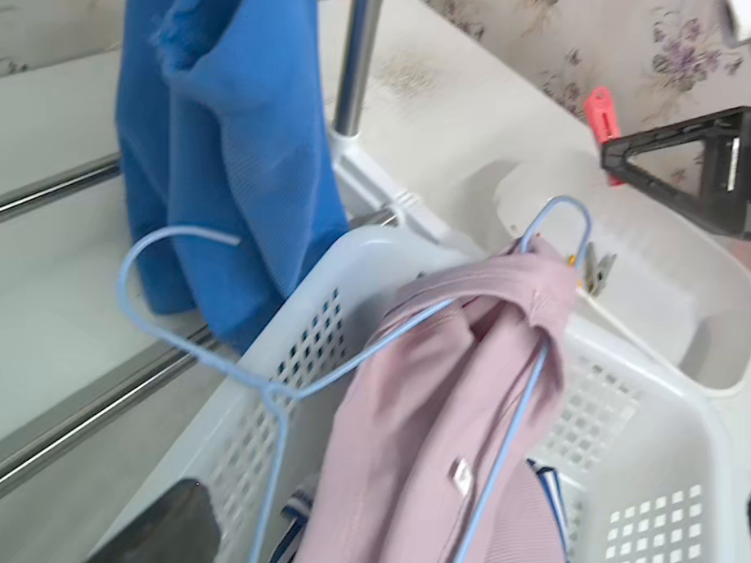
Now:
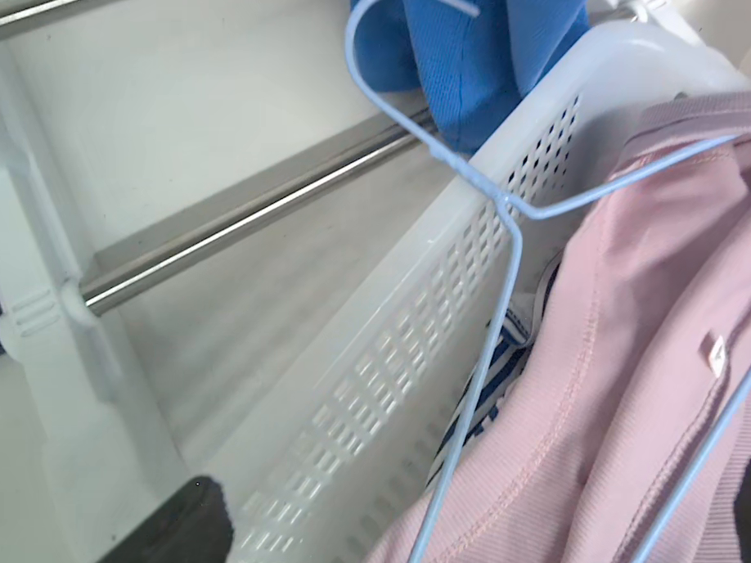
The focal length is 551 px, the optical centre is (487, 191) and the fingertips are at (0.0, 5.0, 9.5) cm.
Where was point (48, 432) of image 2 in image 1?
out of view
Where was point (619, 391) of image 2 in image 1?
[385, 530]
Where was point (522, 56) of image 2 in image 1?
[277, 270]
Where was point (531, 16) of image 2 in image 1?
[273, 240]
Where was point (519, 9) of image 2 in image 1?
[263, 236]
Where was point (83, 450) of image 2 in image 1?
out of view
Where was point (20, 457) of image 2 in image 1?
out of view
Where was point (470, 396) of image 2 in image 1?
out of view
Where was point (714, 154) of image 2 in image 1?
[445, 316]
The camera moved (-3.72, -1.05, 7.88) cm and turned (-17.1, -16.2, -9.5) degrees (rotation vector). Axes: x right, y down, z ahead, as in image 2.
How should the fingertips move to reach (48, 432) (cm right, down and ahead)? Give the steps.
In image 1: out of view, so can't triangulate
Depth ≈ 21.3 cm
Right of the camera ≈ -17.0 cm
Down from the camera ≈ 8.7 cm
Offset = (right, down, depth) − fingertips = (-17.0, 8.7, 21.3) − (0.0, 5.0, 9.5) = (-17.0, 3.7, 11.8) cm
Would closing now pinch that exact spot? no
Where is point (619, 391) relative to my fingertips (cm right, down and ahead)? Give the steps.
In image 1: (385, 530)
Lens distortion: small
With the camera's turn undone = (385, 530) rotated by (17.1, 16.2, 9.5) degrees = (511, 323)
Shift in x = 511 − 619 = -108 px
Pixels from centre = 511 − 487 = 24 px
Depth = (focal length × move right − pixels from centre × move ahead) ÷ shift = (551 × (-3.72) − 24 × 7.88) ÷ (-108) = (-2049.72 − 189.12) ÷ (-108) = -2238.84 ÷ (-108) = 20.7 cm
Right of the camera ≈ 5.0 cm
Down from the camera ≈ 7.0 cm
Offset = (right, down, depth) − fingertips = (5.0, 7.0, 20.7) − (0.0, 5.0, 9.5) = (5.0, 2.0, 11.2) cm
Would closing now pinch that exact spot? no
